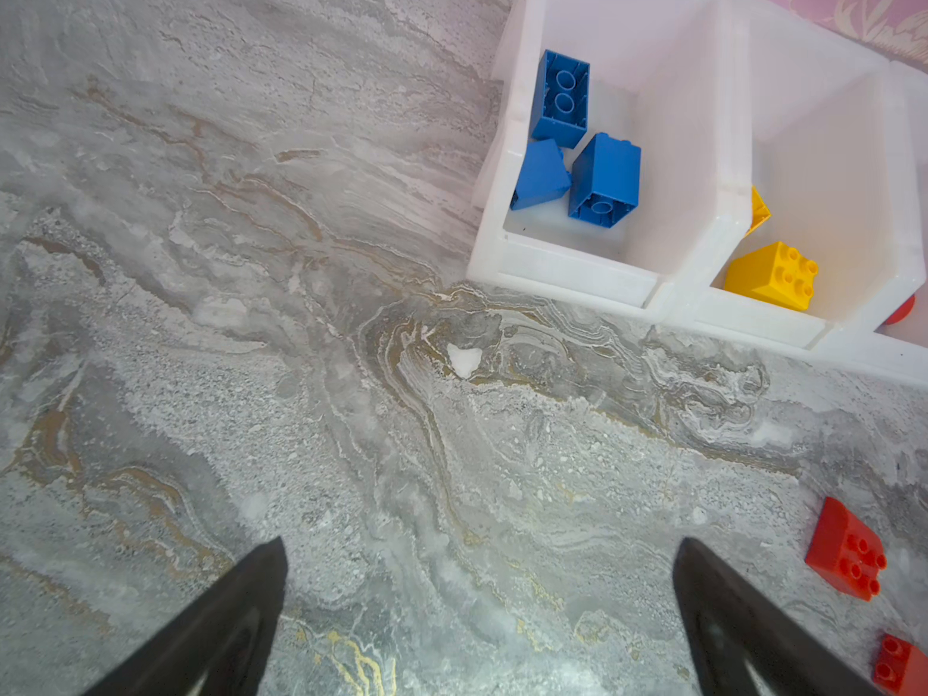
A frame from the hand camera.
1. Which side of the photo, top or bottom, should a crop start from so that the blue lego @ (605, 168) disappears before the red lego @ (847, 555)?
Top
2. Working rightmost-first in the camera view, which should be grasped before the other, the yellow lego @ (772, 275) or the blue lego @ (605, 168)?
The yellow lego
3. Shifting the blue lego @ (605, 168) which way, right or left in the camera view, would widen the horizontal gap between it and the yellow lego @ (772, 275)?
Left
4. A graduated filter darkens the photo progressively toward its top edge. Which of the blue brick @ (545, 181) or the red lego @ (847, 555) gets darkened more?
The blue brick
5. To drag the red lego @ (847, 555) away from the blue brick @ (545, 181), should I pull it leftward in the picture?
No
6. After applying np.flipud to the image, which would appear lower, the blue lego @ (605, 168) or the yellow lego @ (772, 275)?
The blue lego
